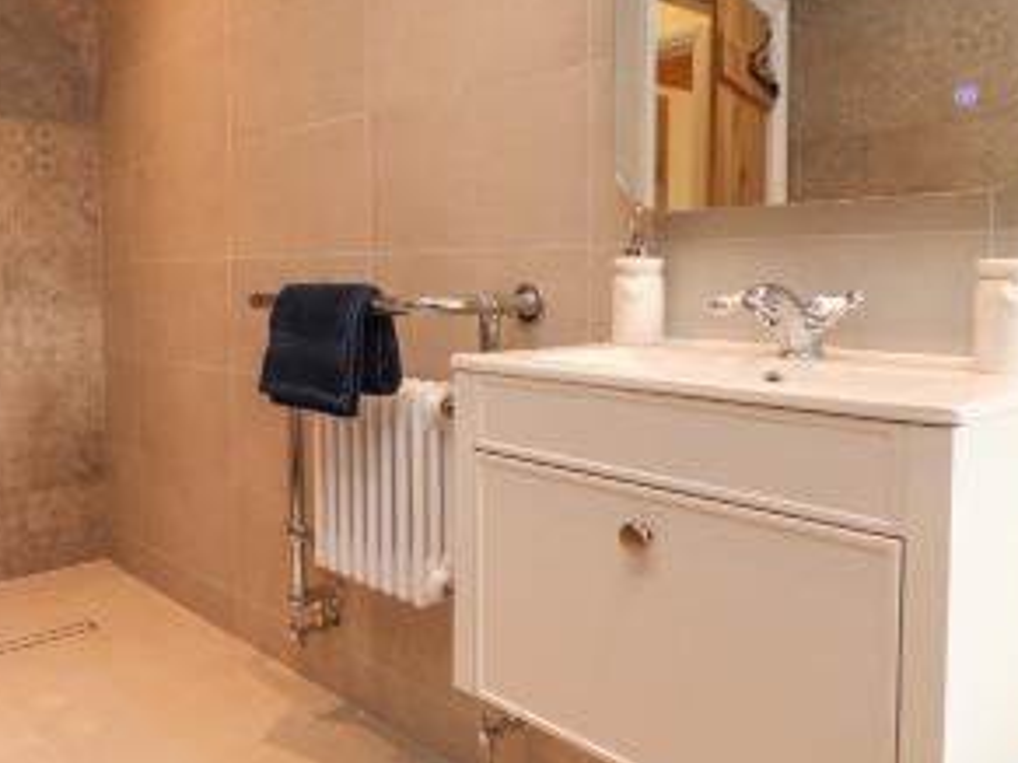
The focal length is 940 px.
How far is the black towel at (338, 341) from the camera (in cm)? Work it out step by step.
Edges: (258, 372), (403, 372)
Real size: about 25.0 cm
Size in pixels = 403 - 258 = 145 px
Depth = focal length * real size / size in pixels = 940 * 25.0 / 145 = 162.1 cm
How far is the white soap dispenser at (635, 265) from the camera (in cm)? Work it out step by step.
Edges: (638, 203), (638, 344)
Real size: about 20.4 cm
Size in pixels = 344 - 203 = 141 px
Depth = focal length * real size / size in pixels = 940 * 20.4 / 141 = 136.0 cm
